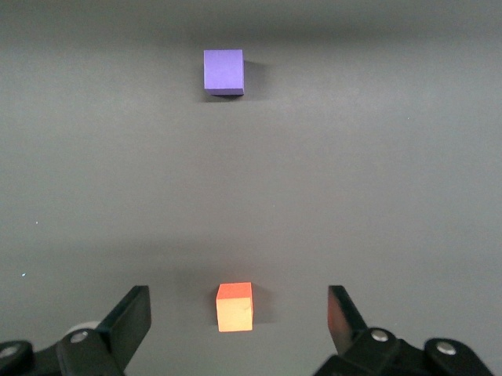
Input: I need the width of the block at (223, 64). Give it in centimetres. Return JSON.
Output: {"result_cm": 6.5}
